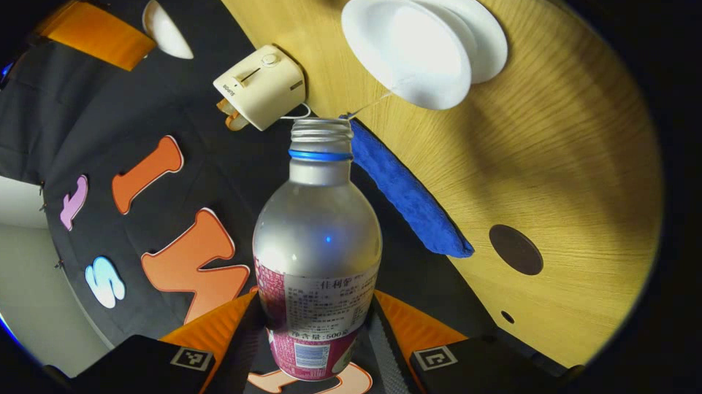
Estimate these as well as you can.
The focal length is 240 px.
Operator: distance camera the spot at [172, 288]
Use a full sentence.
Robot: From where the picture was taken, the spot at [172, 288] is about 434 mm away.
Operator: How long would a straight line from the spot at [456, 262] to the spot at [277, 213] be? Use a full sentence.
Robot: The distance of the spot at [456, 262] from the spot at [277, 213] is about 500 mm.
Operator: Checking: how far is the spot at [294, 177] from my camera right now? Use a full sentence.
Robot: The depth of the spot at [294, 177] is 93 mm.
